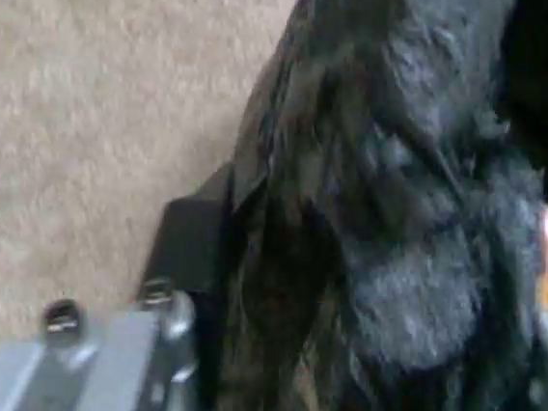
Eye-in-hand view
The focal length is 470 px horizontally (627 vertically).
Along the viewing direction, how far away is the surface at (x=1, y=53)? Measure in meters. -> Approx. 0.289 meters.
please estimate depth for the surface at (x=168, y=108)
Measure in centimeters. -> Approx. 32.8 centimeters.
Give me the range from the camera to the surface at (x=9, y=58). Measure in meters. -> Approx. 0.290 meters.
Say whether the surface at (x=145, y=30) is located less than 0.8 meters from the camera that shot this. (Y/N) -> Y.
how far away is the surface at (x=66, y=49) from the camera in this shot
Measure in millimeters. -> Approx. 307 millimeters.
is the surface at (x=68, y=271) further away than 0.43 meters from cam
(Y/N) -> N.
